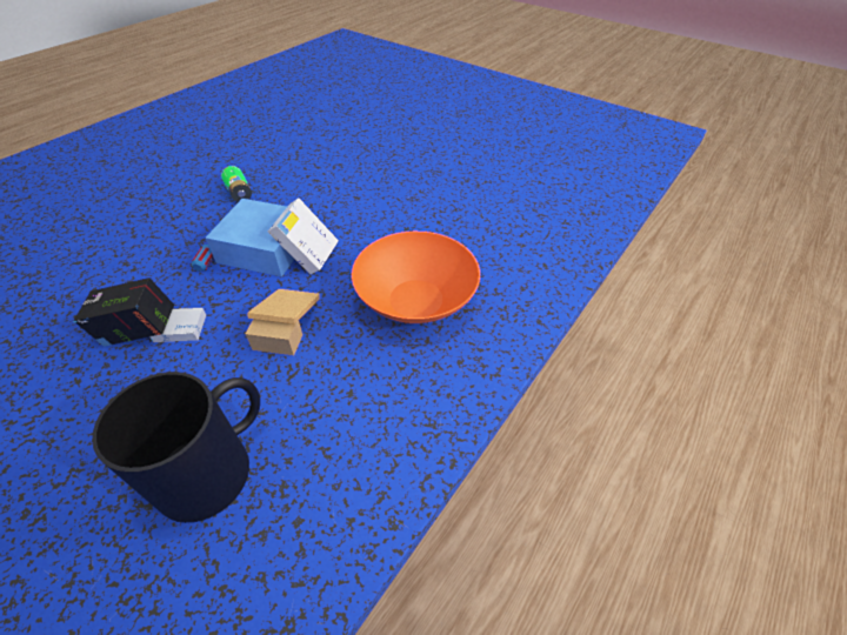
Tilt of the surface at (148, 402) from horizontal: 90 degrees
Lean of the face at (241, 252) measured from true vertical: 0 degrees
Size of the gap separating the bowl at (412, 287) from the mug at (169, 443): 15.6 cm
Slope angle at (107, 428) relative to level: 90 degrees
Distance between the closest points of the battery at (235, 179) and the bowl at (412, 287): 27.3 cm
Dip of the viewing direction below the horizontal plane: 48 degrees
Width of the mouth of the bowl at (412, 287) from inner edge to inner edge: 15.5 cm
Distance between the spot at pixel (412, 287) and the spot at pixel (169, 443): 33.2 cm
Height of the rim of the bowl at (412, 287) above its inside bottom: 4.9 cm
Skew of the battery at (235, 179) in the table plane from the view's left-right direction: 61 degrees
